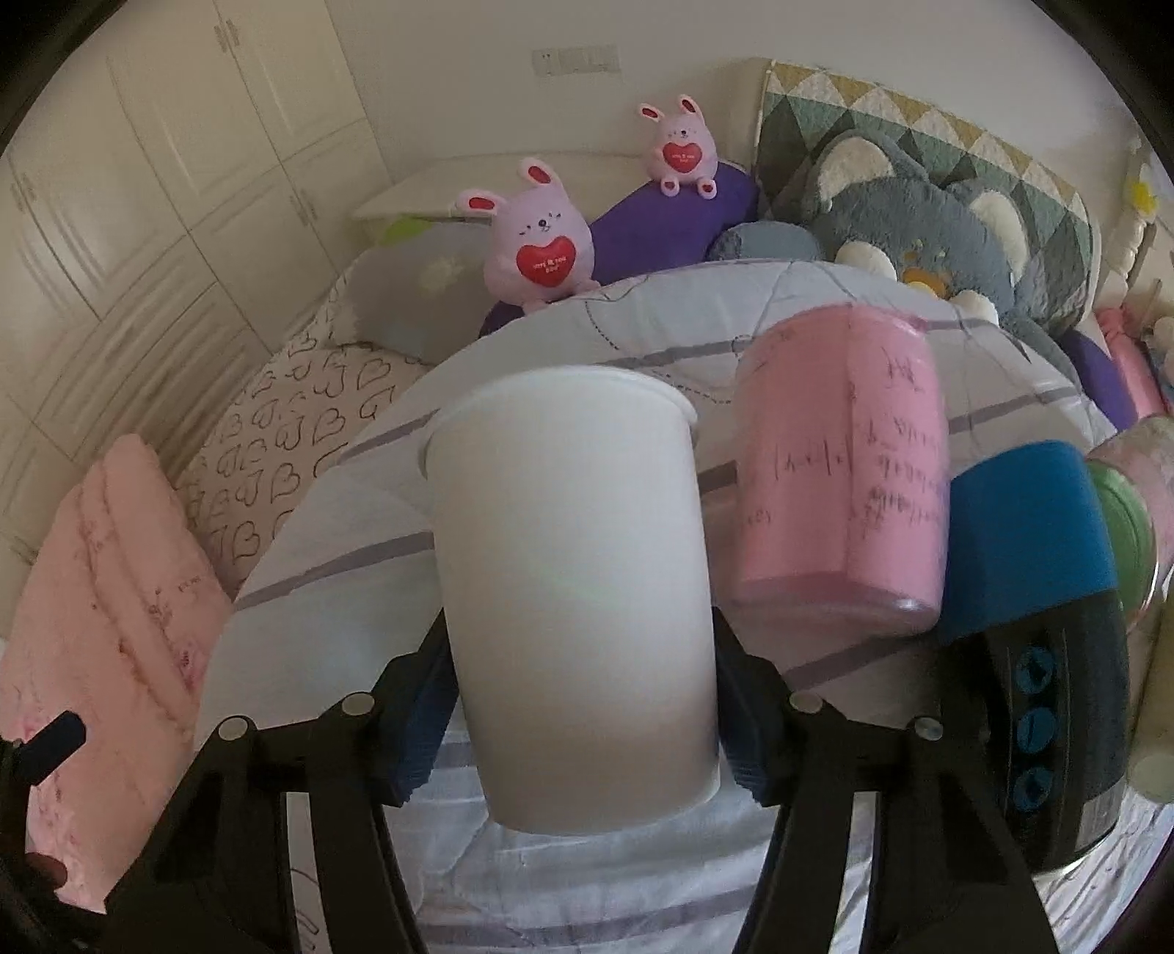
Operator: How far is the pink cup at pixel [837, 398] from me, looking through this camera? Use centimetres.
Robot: 8.6 centimetres.
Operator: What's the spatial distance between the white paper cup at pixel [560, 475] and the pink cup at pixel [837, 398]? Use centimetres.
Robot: 6.2 centimetres.
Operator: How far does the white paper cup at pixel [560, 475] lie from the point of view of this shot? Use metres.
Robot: 0.083 metres.
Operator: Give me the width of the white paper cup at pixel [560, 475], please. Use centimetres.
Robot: 5.5 centimetres.
